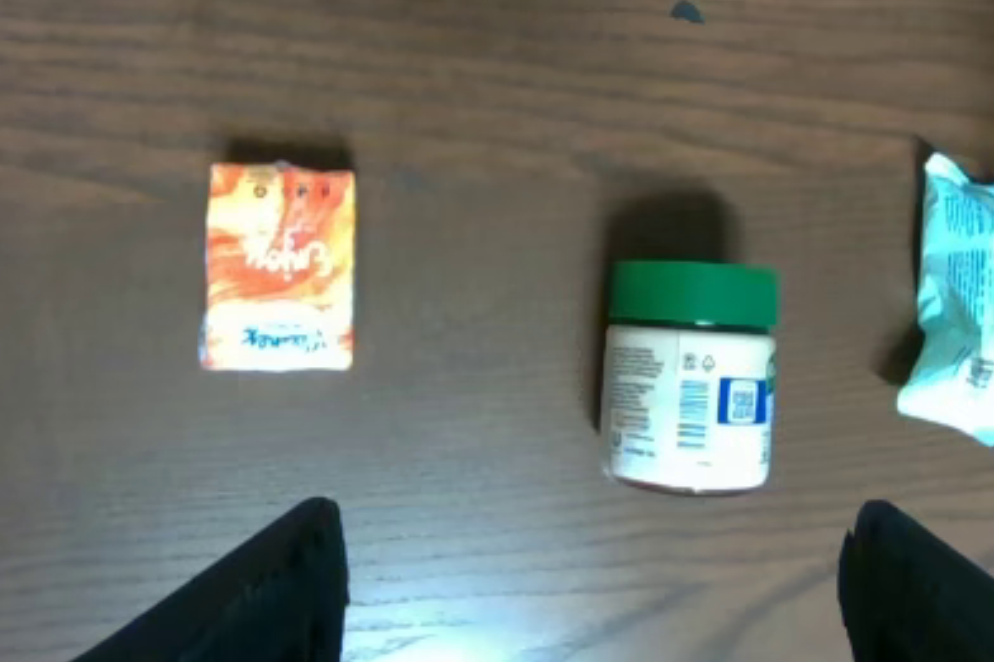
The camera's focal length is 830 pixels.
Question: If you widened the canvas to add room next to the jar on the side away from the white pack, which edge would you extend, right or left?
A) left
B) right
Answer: A

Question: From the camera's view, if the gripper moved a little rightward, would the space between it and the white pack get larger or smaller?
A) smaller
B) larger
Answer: A

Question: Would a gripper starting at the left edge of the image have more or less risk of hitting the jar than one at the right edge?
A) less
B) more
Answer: A

